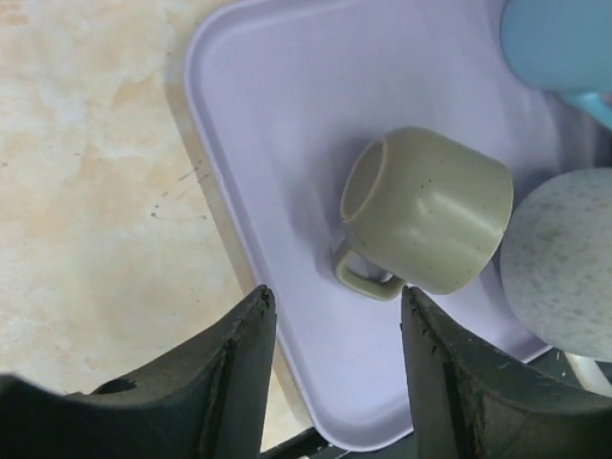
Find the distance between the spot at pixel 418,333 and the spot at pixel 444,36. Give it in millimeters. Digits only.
182

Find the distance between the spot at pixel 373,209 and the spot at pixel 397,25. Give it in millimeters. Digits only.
108

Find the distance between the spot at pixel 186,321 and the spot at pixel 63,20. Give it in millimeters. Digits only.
134

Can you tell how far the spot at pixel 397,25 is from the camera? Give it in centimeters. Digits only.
23.2

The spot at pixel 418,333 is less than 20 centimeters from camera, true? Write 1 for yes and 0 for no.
1

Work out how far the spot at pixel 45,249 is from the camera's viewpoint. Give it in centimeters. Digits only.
19.6

